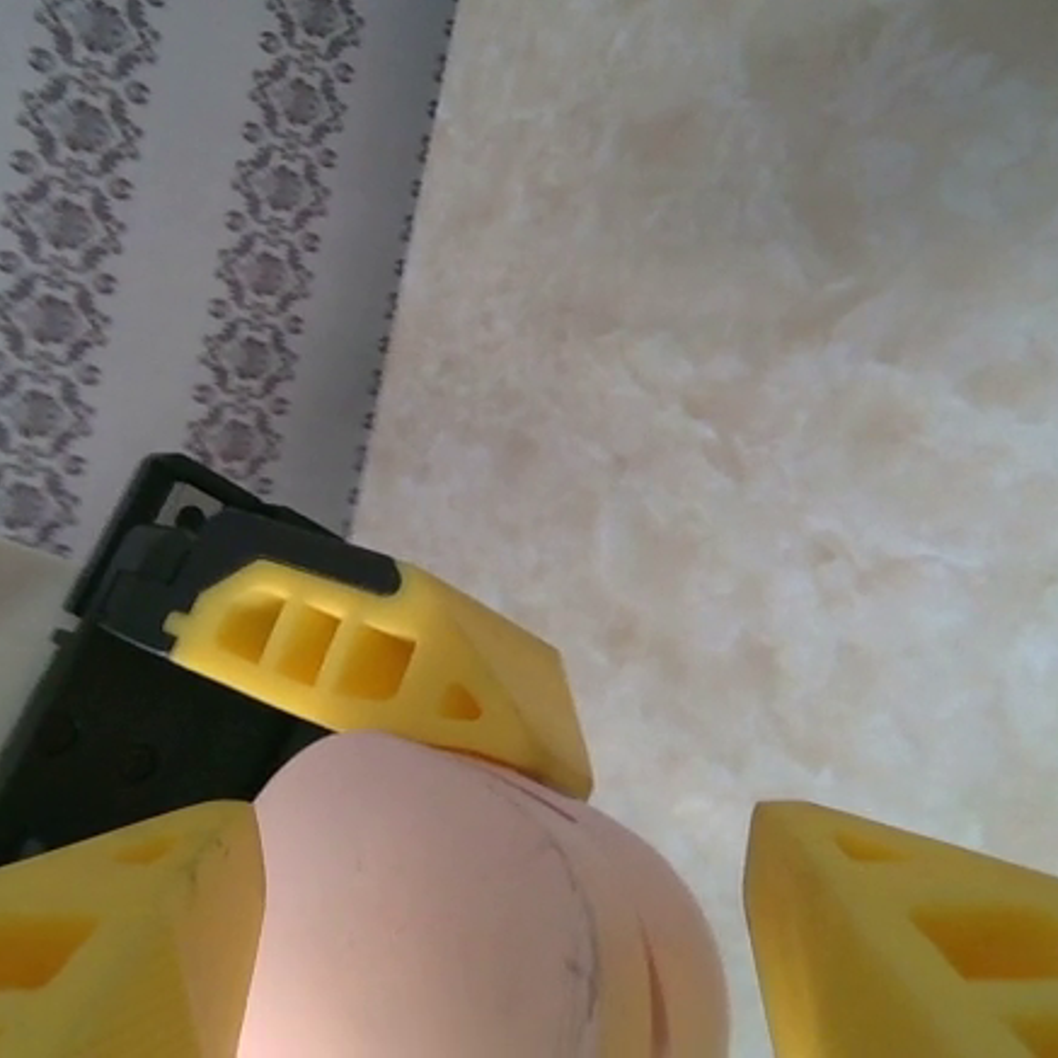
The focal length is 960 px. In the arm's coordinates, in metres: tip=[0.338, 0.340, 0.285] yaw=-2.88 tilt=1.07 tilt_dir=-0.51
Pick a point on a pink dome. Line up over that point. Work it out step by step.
Pink dome: at (475, 913)
Spot straight below the gripper: (546, 841)
Error right in the picture: about -0.006 m
Error up in the picture: about -0.008 m
Picture right, in the arm's axes = (cos(yaw), sin(yaw)) = (cos(-2.88), sin(-2.88)) = (-0.966, -0.259)
Picture up, in the arm's axes = (-sin(yaw), cos(yaw)) = (0.259, -0.966)
Move = error right * picture right + error up * picture up = -0.006 * (-0.966, -0.259) + (-0.008) * (0.259, -0.966) = (0.004, 0.009) m
Target = tip + move = (0.338, 0.340) + (0.004, 0.009) = (0.342, 0.349) m
Length of the move = sqrt(0.004^2 + 0.009^2) = 0.010 m
Lined up already (within 0.02 m)? 0.010 < 0.02, so yes
